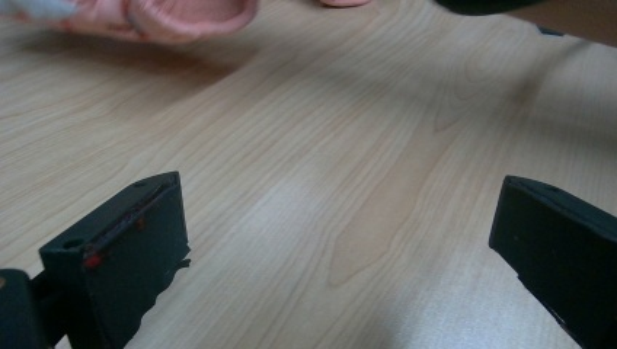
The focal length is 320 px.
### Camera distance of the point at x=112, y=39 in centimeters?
Approx. 26.7 centimetres.

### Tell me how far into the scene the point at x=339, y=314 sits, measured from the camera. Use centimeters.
Approx. 12.9 centimetres.

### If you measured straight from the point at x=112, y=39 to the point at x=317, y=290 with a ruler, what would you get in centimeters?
Approx. 27.1 centimetres.

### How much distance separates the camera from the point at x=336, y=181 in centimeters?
Approx. 17.5 centimetres.

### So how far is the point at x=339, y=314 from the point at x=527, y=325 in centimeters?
Approx. 7.8 centimetres.

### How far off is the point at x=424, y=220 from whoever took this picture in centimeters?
Approx. 16.1 centimetres.

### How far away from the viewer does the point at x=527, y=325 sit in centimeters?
Approx. 12.9 centimetres.

